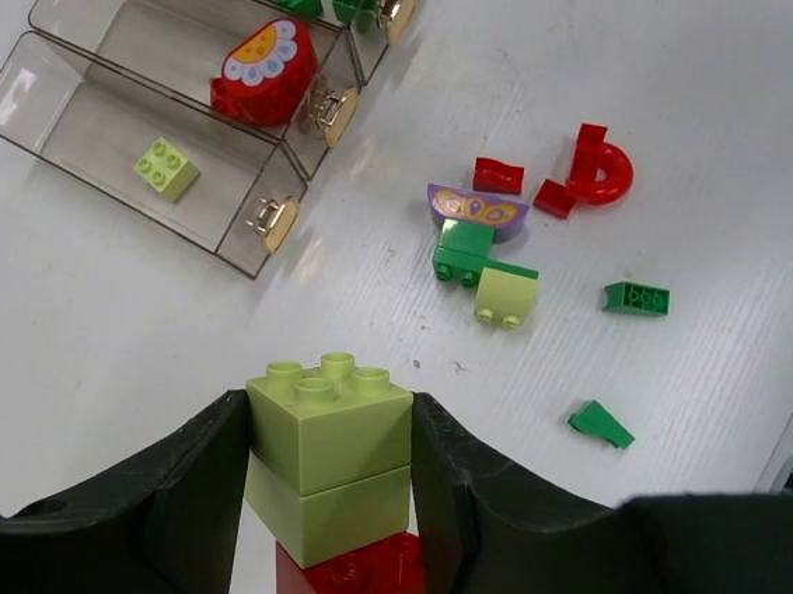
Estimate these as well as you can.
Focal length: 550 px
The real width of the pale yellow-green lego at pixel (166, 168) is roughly 37 millimeters.
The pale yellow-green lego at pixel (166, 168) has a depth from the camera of 393 millimeters.
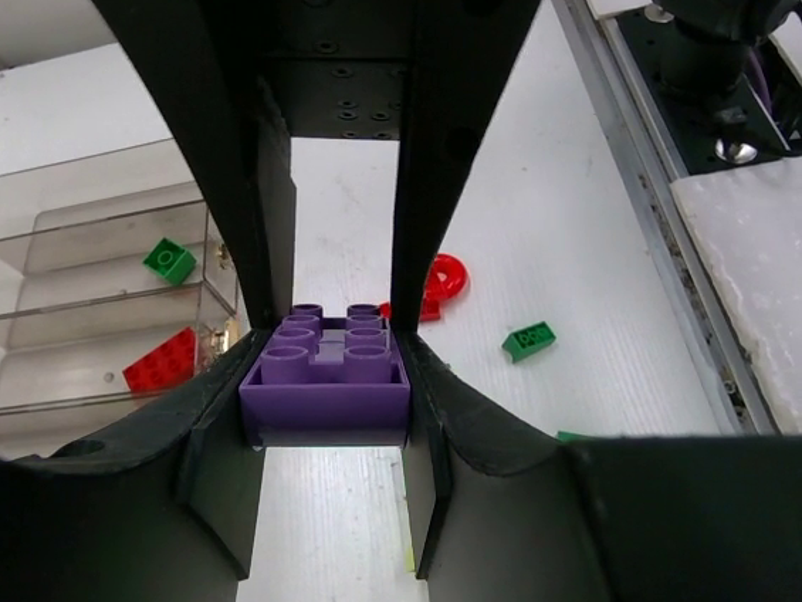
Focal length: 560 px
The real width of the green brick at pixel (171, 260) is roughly 39 millimeters.
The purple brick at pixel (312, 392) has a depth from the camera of 103 millimeters.
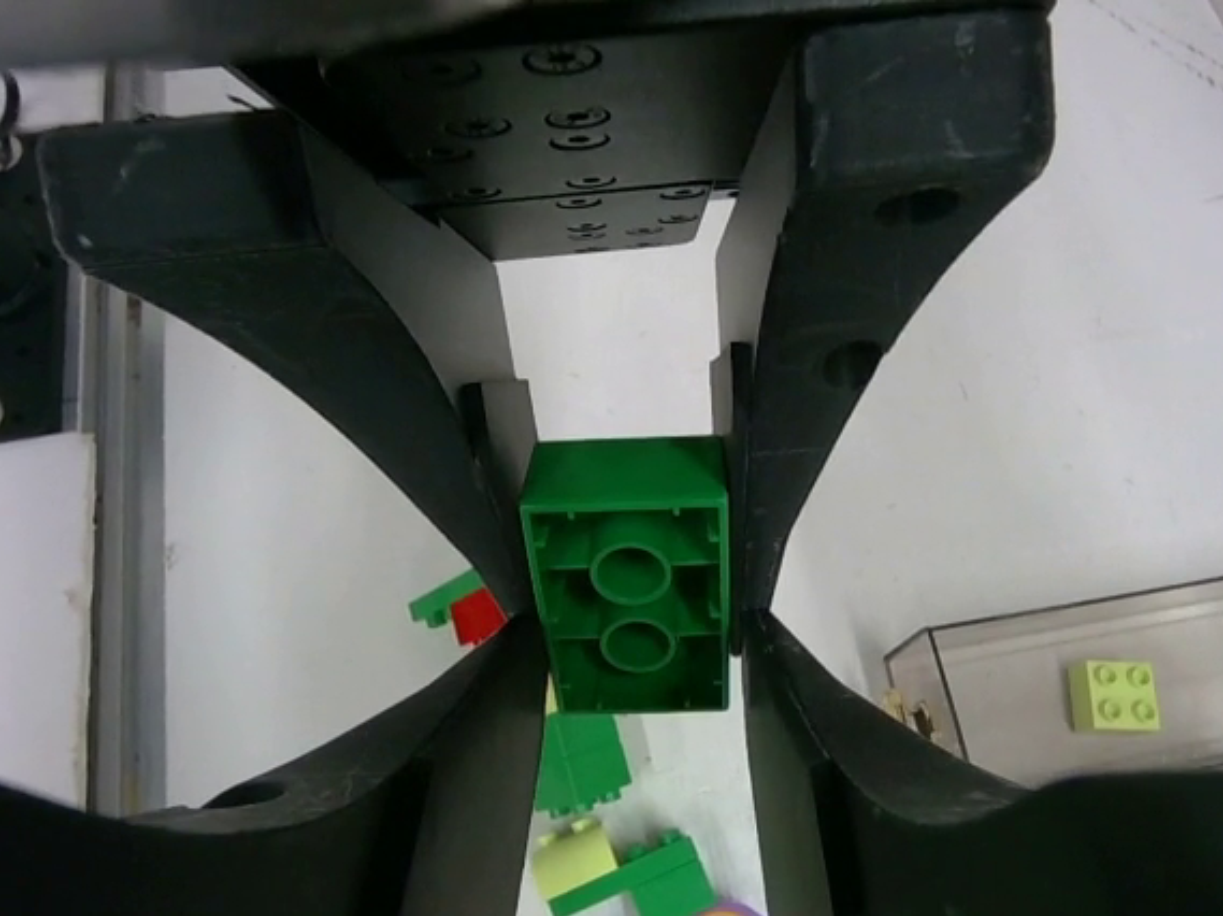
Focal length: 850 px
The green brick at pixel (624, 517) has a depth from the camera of 138 millimeters.
